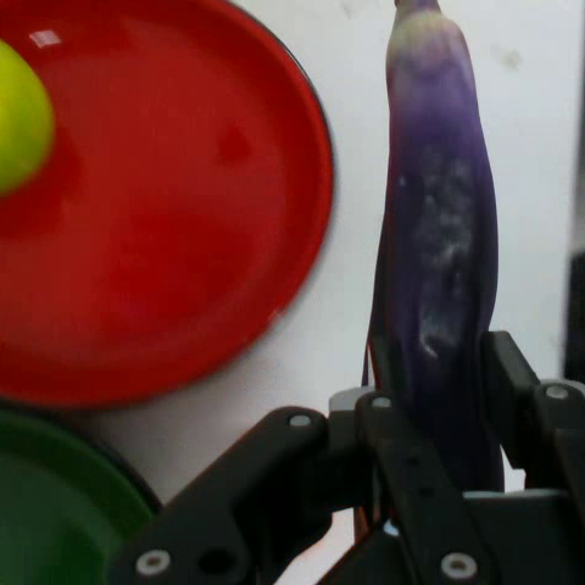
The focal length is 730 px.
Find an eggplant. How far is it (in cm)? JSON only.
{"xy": [440, 243], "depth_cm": 19.0}
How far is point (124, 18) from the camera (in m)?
0.405
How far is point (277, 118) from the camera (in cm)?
40.1
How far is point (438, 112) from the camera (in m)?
0.196
